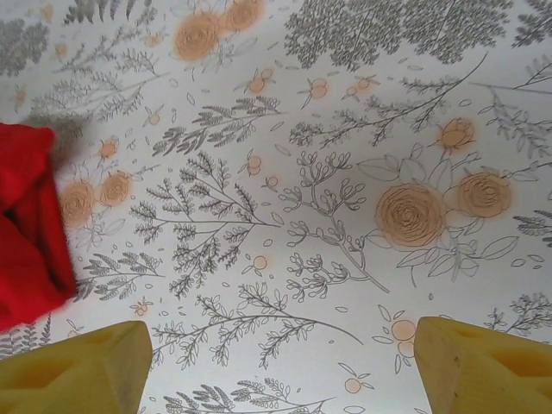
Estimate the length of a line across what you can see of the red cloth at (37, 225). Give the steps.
True size: about 14.1 cm
Opposite edges: (37, 128), (37, 317)
Apparent size = 317 - 128 = 189 px
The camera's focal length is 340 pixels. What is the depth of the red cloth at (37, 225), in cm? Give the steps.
Distance = focal length * true size / apparent size = 340 * 14.1 / 189 = 25.4 cm
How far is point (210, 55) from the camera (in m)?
0.27
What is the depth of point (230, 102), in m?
0.25
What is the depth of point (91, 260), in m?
0.26
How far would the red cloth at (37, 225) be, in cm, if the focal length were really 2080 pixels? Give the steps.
Distance = focal length * true size / apparent size = 2080 * 14.1 / 189 = 155.2 cm
